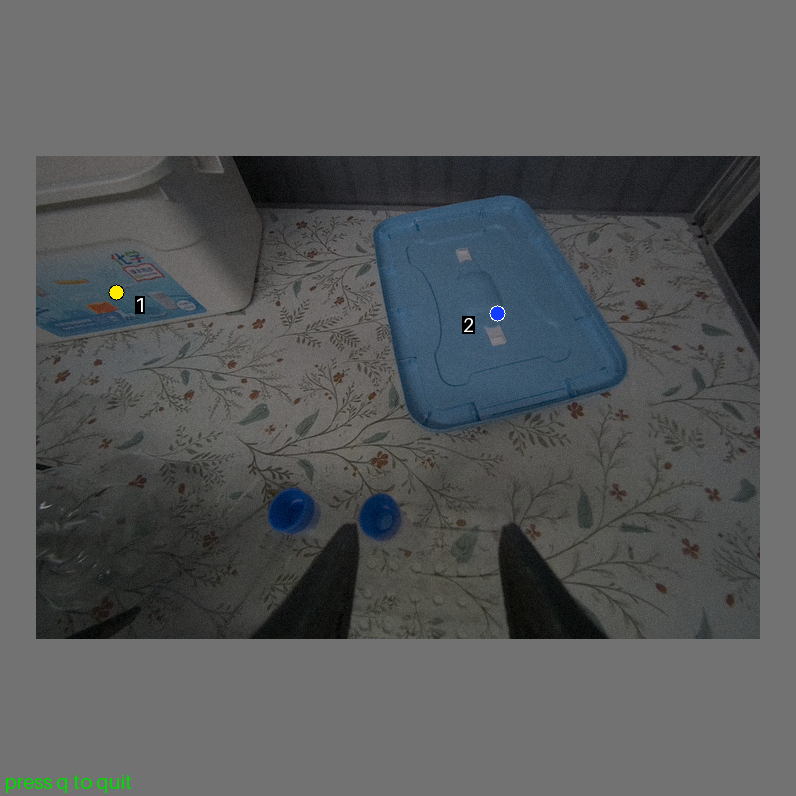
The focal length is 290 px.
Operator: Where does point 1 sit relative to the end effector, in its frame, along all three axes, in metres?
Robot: Left by 0.344 metres / up by 0.022 metres / forward by 0.266 metres
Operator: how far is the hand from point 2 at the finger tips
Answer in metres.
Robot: 0.303 metres
